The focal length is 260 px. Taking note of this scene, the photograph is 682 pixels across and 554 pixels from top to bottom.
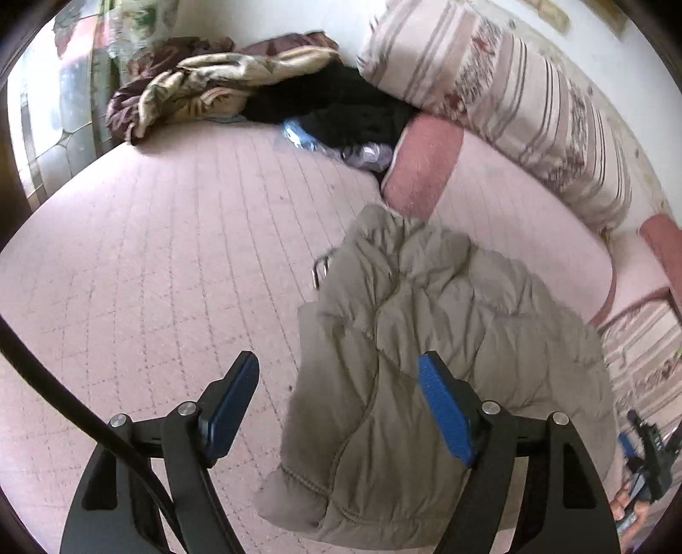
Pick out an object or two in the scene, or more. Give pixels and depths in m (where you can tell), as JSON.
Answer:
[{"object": "metal hook", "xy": [320, 269]}, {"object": "pink bolster", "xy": [422, 171], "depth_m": 0.462}, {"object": "olive-grey padded jacket", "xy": [426, 313], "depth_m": 0.209}]

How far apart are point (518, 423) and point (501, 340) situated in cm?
15.9

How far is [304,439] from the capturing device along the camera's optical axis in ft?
0.42

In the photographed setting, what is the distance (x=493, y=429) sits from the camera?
58 mm

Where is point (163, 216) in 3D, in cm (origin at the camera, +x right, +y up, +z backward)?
(-23.3, 9.2, -28.3)

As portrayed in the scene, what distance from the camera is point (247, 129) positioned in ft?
1.51

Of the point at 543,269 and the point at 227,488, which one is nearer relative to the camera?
the point at 227,488

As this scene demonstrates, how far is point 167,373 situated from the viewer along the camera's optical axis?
188 mm

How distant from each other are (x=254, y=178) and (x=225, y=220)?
0.11 metres

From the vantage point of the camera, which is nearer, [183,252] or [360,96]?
[183,252]

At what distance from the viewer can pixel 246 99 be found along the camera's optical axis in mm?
450

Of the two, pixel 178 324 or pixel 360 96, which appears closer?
pixel 178 324

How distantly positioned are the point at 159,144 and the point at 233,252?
0.33 m

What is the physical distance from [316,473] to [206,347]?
0.15 metres

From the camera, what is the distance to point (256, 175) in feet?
1.26

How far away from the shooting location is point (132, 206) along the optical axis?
27.3 centimetres

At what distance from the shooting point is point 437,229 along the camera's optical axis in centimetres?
27.4

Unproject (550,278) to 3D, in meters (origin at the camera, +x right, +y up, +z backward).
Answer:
(0.516, 0.017, -0.494)
